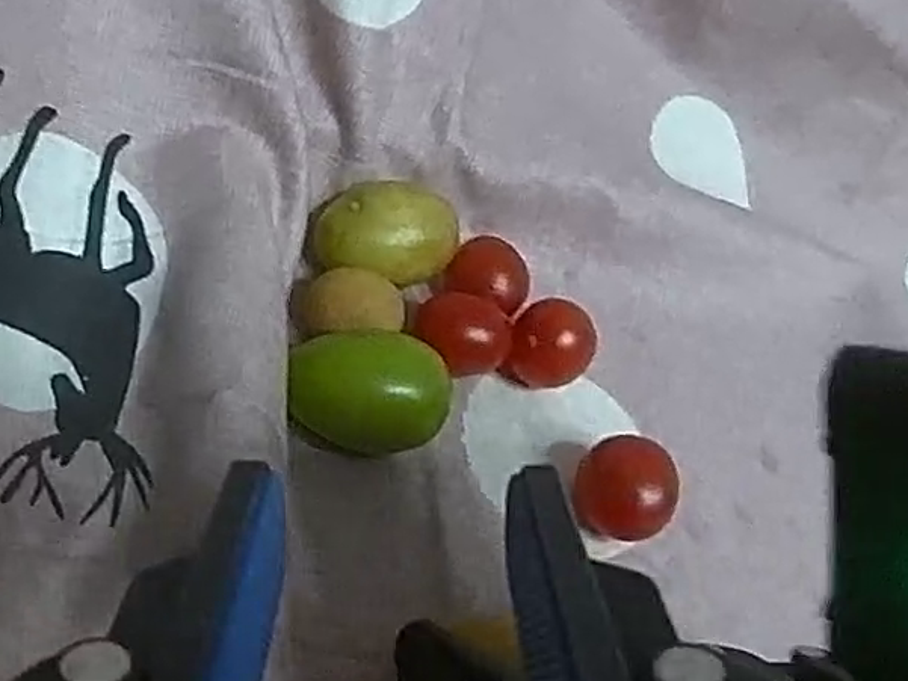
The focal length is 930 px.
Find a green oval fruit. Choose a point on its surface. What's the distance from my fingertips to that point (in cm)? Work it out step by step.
Where the fingertips would meet: pixel (408, 503), depth ≈ 13.1 cm
Green oval fruit: pixel (372, 391), depth ≈ 23.4 cm
Forward = object depth - fingertip depth = 23.4 - 13.1 = 10.3 cm
Right of the fingertips ≈ -0.9 cm
Down from the fingertips ≈ -0.2 cm
Total distance = √(forward² + right² + down²) = √(10.3² + (-0.9)² + (-0.2)²) = 10.3 cm
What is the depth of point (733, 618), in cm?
25.6
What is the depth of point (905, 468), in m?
0.095
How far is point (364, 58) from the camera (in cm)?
28.3
